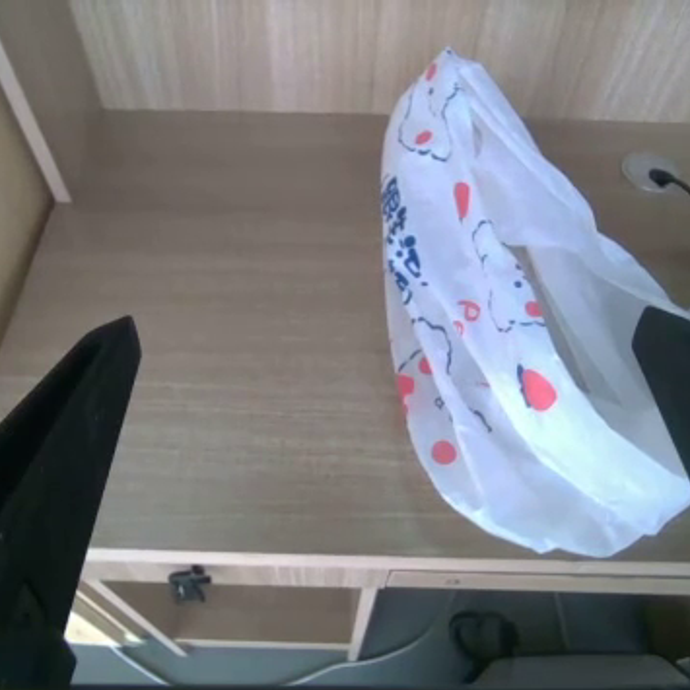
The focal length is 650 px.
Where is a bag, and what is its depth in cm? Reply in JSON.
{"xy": [543, 440], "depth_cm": 39.3}
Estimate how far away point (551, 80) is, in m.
0.644
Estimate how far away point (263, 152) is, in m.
0.655
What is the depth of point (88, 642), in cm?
97.6
